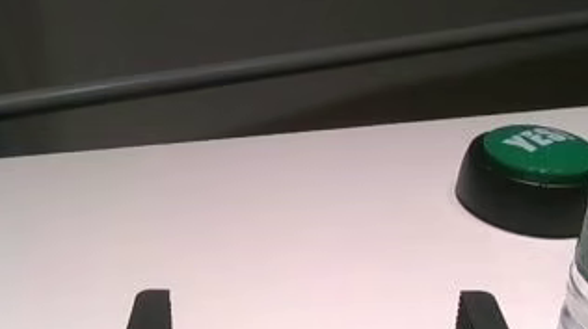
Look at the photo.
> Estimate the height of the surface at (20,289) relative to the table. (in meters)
Measured up from the table, the surface at (20,289) is at 0.000 m.
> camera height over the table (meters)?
The camera is 0.212 m above the table.
